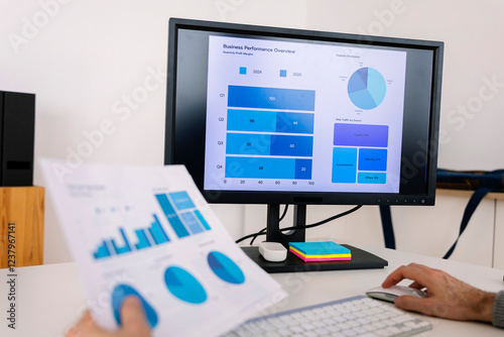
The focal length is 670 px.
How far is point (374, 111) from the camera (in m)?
1.264
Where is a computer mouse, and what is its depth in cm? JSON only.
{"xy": [394, 293], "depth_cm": 102.9}
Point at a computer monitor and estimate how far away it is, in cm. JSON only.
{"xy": [301, 117], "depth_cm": 123.0}
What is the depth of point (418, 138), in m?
1.289
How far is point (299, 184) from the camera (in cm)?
124.0
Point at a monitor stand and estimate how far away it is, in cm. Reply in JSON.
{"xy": [300, 237], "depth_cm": 129.7}
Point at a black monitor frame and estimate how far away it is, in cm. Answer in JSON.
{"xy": [197, 127], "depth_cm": 118.9}
